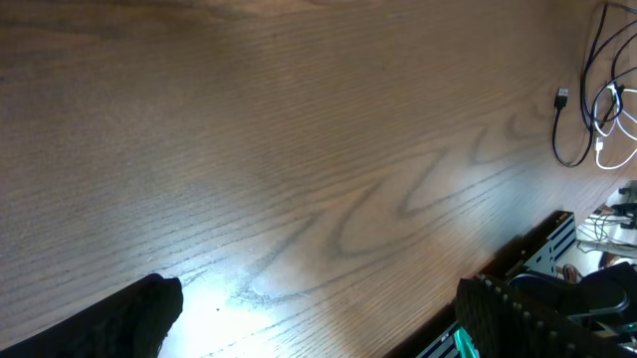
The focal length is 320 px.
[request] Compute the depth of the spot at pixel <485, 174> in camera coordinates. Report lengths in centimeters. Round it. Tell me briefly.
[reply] Looks like 44 centimetres.
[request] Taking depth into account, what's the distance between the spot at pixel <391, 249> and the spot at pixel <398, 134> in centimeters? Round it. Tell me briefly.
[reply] Straight line: 13 centimetres.
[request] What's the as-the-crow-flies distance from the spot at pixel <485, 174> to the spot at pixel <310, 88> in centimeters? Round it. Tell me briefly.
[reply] About 29 centimetres apart.
